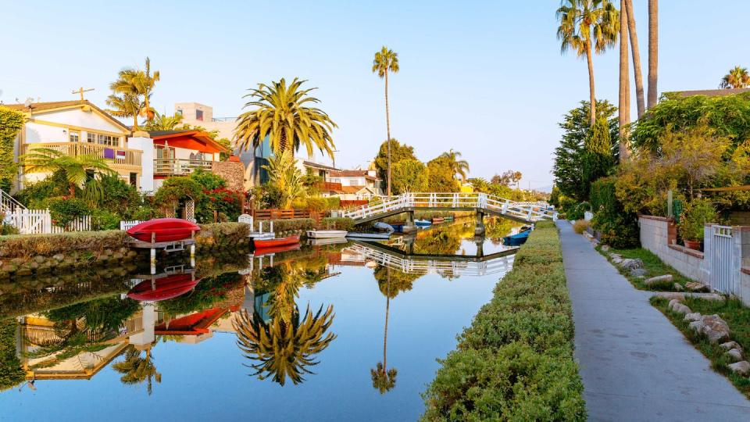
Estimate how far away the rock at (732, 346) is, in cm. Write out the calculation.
Edge pixels: (718, 345), (740, 346)
Physical size ≈ 31.1 cm
Size in the image = √((740 - 718)² + (346 - 345)²) = 22 px
Focal length ≈ 500 px
Distance from the camera = focal length · physical size / size in the image = 500 · 31.1 / 22 = 706.8 cm
